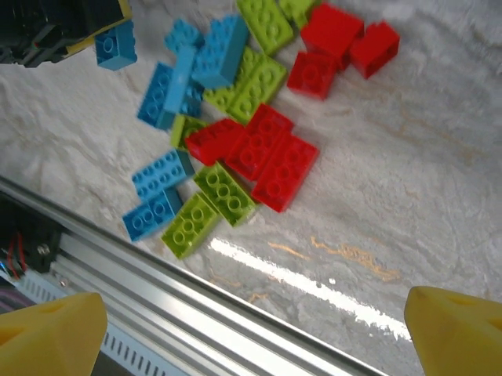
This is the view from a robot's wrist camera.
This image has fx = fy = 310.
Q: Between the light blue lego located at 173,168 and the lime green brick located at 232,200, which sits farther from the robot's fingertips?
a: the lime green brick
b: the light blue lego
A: b
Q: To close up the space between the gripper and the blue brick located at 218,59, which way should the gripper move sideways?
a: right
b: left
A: b
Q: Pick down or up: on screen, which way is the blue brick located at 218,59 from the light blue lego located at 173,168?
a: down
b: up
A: b
